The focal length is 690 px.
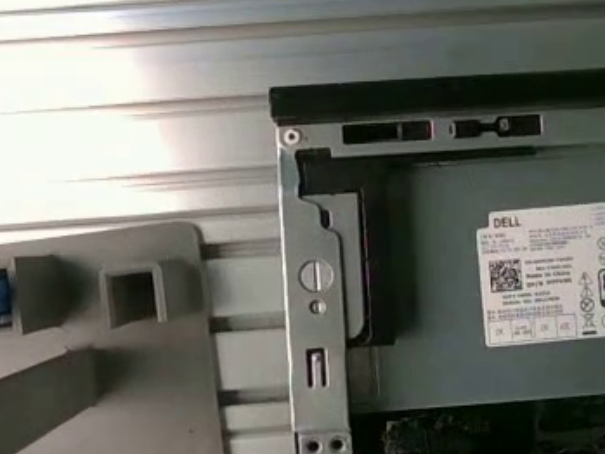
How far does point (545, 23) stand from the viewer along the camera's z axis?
0.36 metres

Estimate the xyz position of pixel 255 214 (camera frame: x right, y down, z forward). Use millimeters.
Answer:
(-24, -7, 376)

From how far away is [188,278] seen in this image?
14.66 inches

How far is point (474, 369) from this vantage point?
21.2 cm

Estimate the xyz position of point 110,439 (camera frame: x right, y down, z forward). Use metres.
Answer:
(-0.100, 0.112, 0.377)

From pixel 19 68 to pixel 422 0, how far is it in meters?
0.22

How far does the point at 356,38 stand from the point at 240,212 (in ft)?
0.37

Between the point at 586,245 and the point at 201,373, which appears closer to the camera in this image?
the point at 586,245

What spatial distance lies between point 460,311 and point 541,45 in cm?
21.1

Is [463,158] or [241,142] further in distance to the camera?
[241,142]

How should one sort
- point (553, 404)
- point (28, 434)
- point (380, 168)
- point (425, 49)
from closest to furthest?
point (380, 168) → point (28, 434) → point (553, 404) → point (425, 49)

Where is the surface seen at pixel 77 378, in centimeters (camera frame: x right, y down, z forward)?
(-11.1, 7.5, 35.7)

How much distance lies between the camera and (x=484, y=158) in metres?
0.21

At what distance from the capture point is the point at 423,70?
36.7 cm

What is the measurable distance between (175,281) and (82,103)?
0.11 m

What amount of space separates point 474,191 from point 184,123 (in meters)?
0.21

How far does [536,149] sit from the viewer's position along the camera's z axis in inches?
8.14

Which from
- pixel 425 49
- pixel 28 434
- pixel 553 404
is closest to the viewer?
pixel 28 434

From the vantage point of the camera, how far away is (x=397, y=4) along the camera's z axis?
0.37m

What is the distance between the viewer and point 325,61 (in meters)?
0.37

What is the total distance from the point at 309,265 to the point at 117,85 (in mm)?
225

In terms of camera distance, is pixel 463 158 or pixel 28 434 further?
pixel 28 434

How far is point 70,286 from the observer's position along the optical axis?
0.38m
